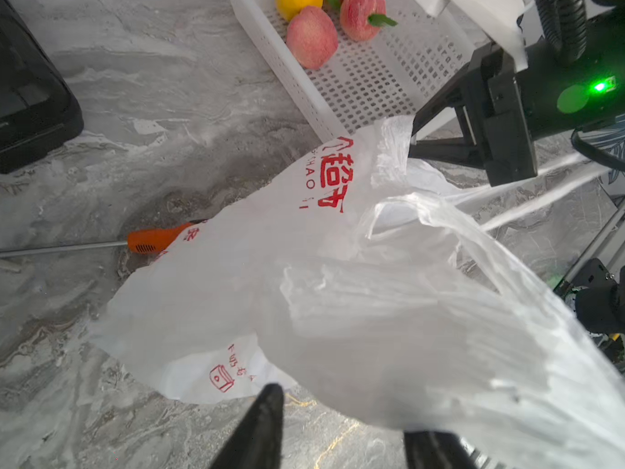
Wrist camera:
Range to the spot at pixel (123, 273)?
1: 132.6 cm 2: 34.1 cm 3: 17.3 cm 4: 67.2 cm
2
I want to know how far the spot at pixel (123, 223) is from the camera.
1: 18.1 cm 2: 135.7 cm 3: 69.3 cm 4: 35.4 cm
4
Report the depth value at the spot at pixel (312, 402).
1: 19.0 cm 2: 61.1 cm 3: 109.6 cm 4: 34.1 cm
4
